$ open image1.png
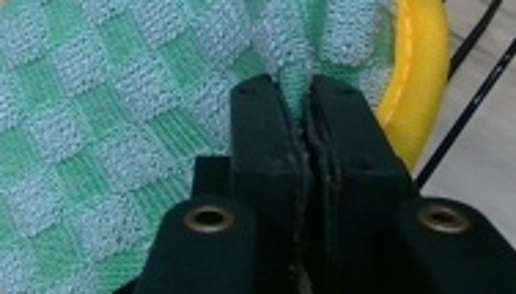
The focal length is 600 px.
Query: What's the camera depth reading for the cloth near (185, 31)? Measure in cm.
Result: about 12.7 centimeters
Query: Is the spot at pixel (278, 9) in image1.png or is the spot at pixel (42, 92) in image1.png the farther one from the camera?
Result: the spot at pixel (42, 92) in image1.png
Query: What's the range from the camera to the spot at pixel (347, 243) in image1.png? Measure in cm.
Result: about 7.8 centimeters
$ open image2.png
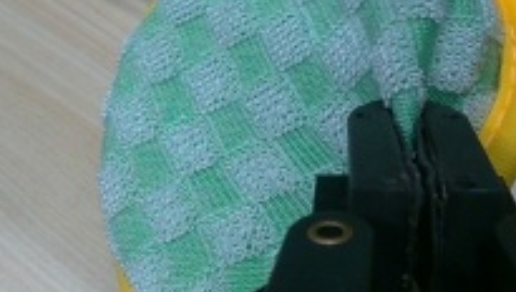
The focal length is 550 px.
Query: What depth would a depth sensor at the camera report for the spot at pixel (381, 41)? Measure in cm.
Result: about 10.8 centimeters
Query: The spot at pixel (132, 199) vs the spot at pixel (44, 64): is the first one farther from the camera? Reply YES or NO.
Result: NO
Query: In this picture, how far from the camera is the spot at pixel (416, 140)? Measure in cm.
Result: about 9.6 centimeters
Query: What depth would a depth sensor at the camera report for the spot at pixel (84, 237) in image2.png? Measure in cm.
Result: about 21.1 centimeters
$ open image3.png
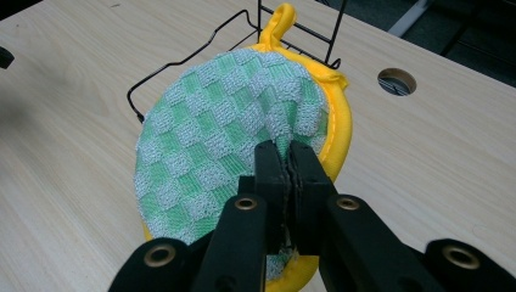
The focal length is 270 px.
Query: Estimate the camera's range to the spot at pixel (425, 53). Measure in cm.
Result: about 37.8 centimeters
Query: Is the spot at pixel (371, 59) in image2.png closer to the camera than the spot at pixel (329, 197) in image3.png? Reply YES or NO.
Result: NO
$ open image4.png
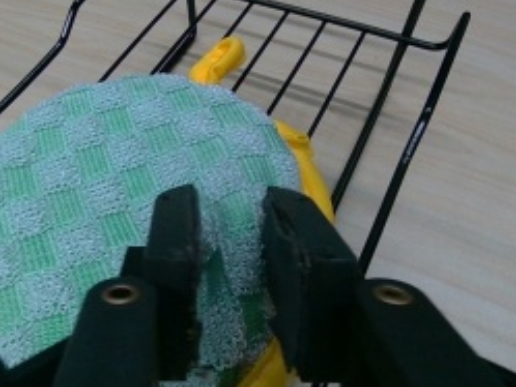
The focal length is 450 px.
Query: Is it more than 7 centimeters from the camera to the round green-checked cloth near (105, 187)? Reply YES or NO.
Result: YES
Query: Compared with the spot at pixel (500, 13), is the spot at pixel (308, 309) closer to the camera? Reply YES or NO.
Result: YES
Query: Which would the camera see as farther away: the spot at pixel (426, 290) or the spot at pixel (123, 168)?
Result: the spot at pixel (426, 290)
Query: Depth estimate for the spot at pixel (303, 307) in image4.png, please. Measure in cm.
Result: about 7.4 centimeters
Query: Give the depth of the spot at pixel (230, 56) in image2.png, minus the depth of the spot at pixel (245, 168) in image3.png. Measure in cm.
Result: 2.3 centimeters
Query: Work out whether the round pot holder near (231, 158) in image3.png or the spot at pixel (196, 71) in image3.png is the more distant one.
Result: the spot at pixel (196, 71) in image3.png
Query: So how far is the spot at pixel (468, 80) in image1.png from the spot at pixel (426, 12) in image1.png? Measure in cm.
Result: about 14.0 centimeters
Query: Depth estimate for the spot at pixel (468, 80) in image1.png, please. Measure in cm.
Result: about 26.4 centimeters
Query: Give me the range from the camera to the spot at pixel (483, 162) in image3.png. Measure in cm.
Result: about 29.0 centimeters
